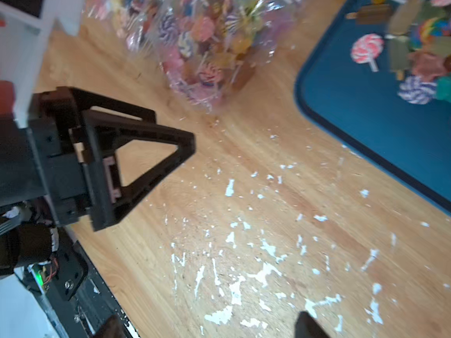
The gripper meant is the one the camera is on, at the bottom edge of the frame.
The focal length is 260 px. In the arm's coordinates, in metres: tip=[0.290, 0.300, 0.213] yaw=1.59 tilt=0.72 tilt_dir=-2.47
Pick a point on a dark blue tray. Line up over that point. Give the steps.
Dark blue tray: at (359, 108)
Where the gripper would land: (302, 248)
Error right in the image: about 0.056 m
Error up in the image: about 0.128 m
Image right, in the arm's axes = (cos(yaw), sin(yaw)) = (cos(1.59), sin(1.59)) = (-0.019, 1.000)
Image up, in the arm's axes = (-sin(yaw), cos(yaw)) = (-1.000, -0.019)
Move = error right * image right + error up * image up = 0.056 * (-0.019, 1.000) + 0.128 * (-1.000, -0.019) = (-0.129, 0.054) m
New position = tip + move = (0.290, 0.300) + (-0.129, 0.054) = (0.161, 0.354) m
Distance to move = sqrt((-0.129)^2 + 0.054^2) = 0.140 m
Already lined up (within 0.02 m)? 0.140 >= 0.02, so no
